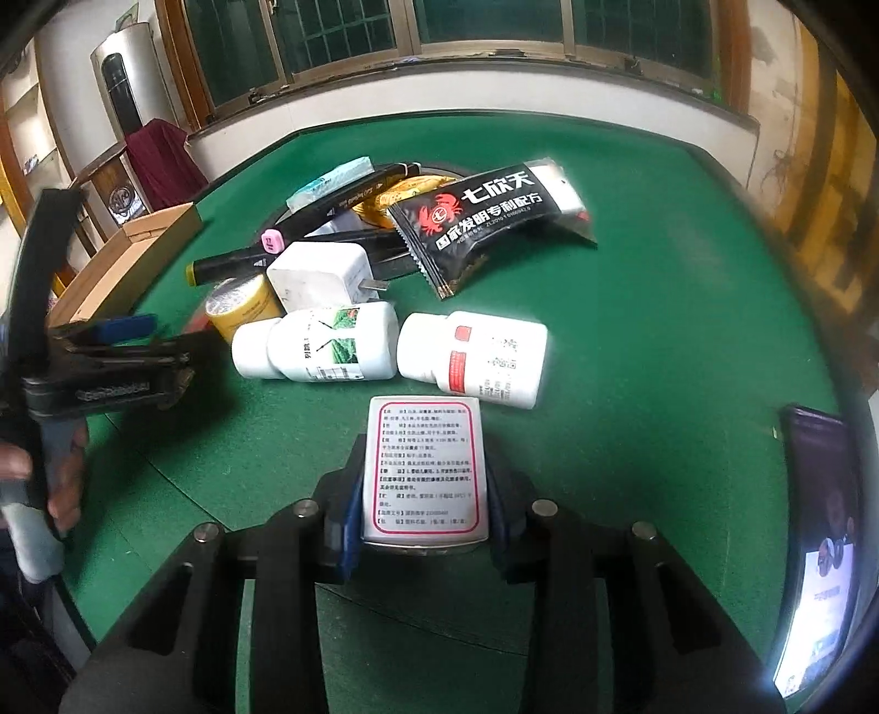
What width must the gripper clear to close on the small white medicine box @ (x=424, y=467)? 3.5 cm
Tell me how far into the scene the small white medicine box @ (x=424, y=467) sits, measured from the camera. 9.4 cm
